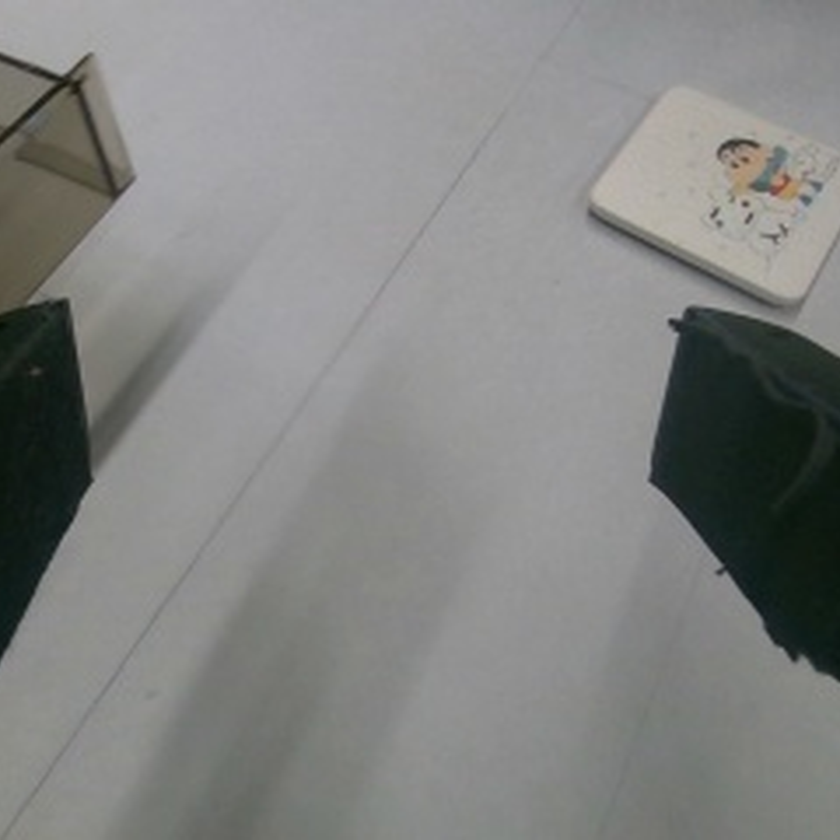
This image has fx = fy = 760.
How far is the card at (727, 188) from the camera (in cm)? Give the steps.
Actual span ≈ 5.6 cm
Edge pixels: (630, 140), (830, 240)
Span in the image = √((830 − 630)² + (240 − 140)²) = 224 px
Depth = focal length × actual span ÷ span in the image = 760 × 5.6 ÷ 224 = 19.0 cm
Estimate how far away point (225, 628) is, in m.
0.152
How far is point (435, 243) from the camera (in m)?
0.197
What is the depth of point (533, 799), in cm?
13.7
